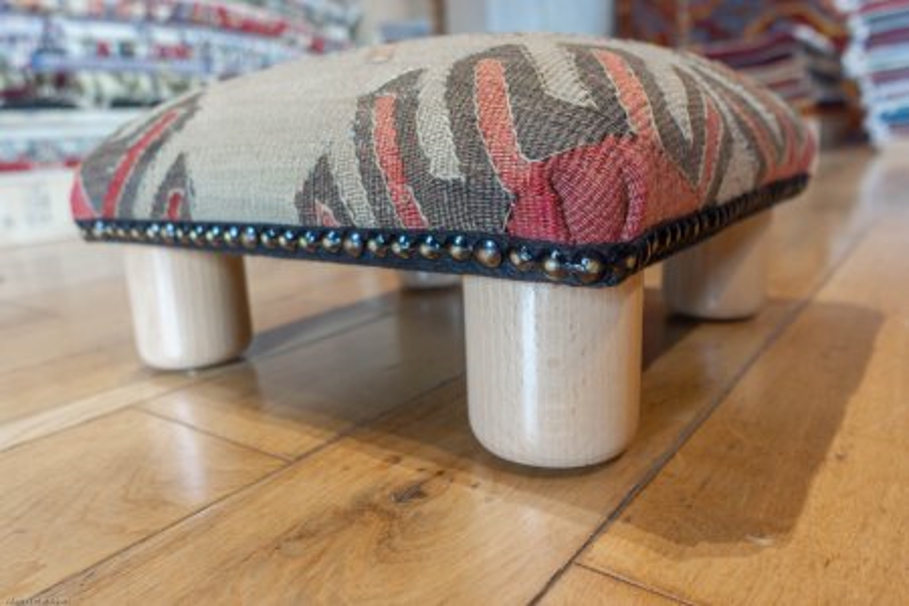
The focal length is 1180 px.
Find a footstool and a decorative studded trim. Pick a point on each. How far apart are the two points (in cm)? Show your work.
Footstool: at (461, 205), depth ≈ 63.1 cm
Decorative studded trim: at (455, 243), depth ≈ 64.2 cm
Difference across the image ≈ 2.0 cm
Depth difference = 64.2 - 63.1 = 1.1 cm
Straight-line distance = √(difference across the image² + depth difference²) = √(2.0² + 1.1²) = 2.3 cm
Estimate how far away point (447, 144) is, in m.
0.633
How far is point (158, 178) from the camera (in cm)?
79.2
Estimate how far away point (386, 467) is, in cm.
71.0
